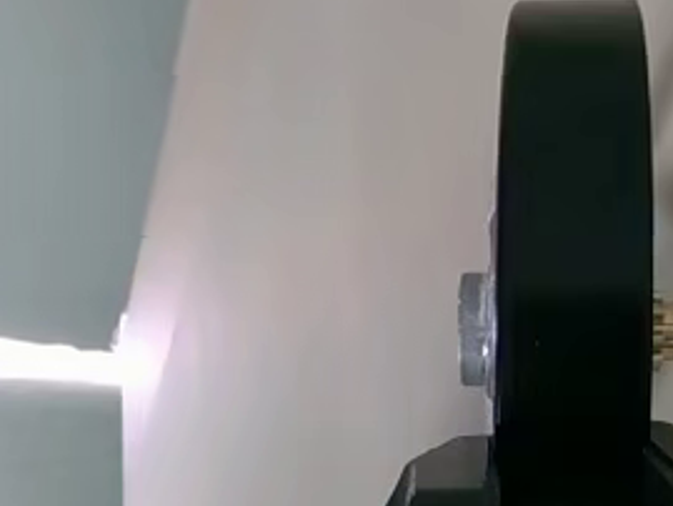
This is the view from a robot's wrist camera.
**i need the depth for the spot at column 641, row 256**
8.4 centimeters or so.

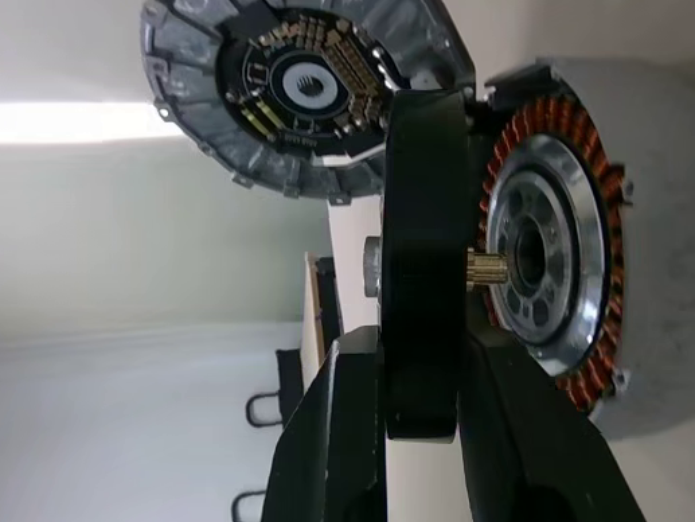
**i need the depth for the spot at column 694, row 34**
10.8 centimeters or so.

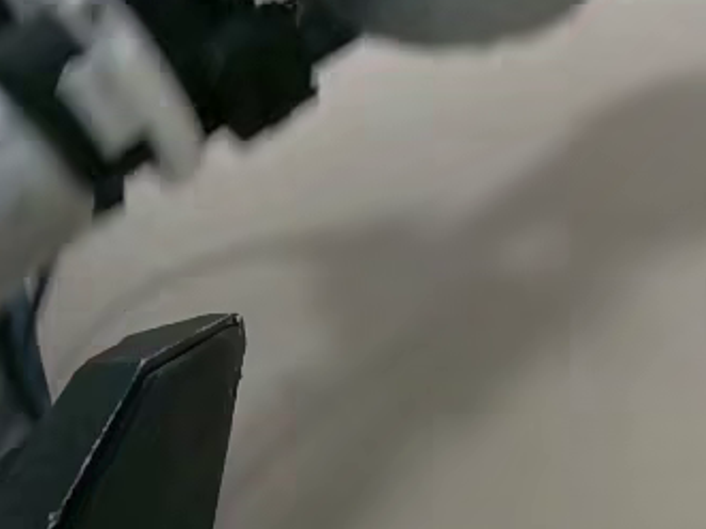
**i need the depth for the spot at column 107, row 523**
6.8 centimeters or so.

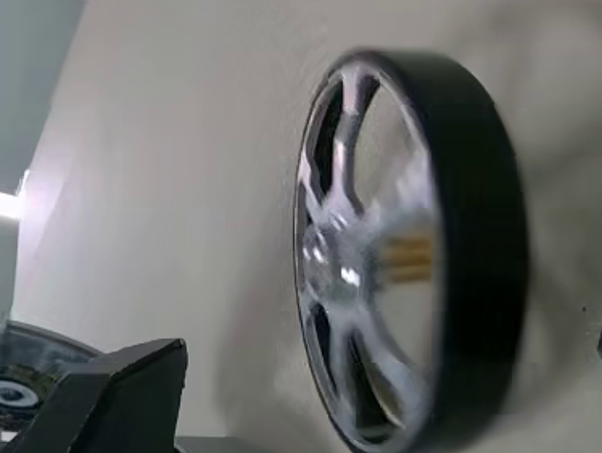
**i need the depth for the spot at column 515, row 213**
8.8 centimeters or so.

